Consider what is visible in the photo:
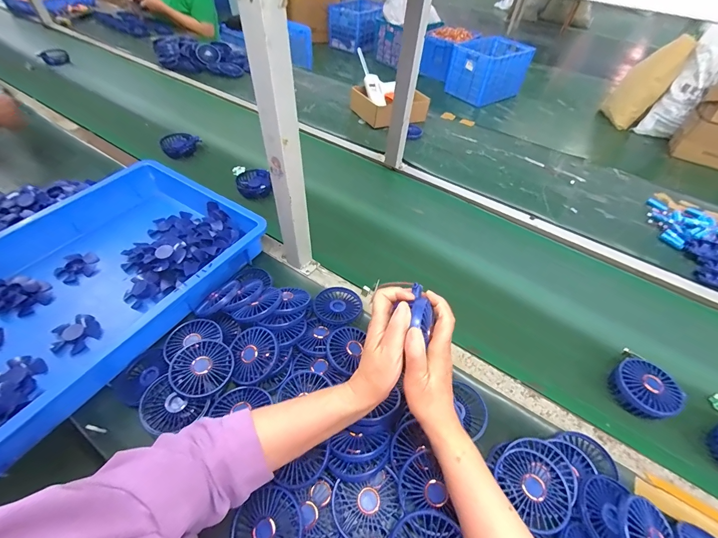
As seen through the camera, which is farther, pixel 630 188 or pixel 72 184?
pixel 630 188

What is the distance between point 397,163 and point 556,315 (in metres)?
0.538

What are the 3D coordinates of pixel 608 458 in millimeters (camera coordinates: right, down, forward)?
(347, 264, 460)

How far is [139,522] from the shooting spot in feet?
0.806

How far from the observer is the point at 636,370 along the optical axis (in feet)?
1.698

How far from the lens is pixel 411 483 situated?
40.2 cm

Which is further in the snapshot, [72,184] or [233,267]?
[72,184]

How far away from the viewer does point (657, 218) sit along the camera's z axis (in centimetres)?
79.9

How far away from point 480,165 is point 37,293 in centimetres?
102.7

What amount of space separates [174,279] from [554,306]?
741 millimetres

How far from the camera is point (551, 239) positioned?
2.331 feet

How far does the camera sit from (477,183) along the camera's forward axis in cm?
89.3

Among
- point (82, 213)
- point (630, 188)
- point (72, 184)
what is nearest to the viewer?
point (82, 213)

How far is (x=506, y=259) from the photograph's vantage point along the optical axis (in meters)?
0.739

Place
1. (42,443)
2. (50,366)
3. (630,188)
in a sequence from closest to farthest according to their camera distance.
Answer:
(42,443)
(50,366)
(630,188)

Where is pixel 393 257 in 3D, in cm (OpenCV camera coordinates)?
(8.2, -2.7, 77.6)

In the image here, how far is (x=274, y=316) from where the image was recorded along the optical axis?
0.543m

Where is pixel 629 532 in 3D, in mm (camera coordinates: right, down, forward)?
(303, 295, 371)

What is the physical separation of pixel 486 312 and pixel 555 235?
0.237 meters

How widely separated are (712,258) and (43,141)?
1.532 metres

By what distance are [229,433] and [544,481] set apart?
382 mm

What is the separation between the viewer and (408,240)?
30.59 inches
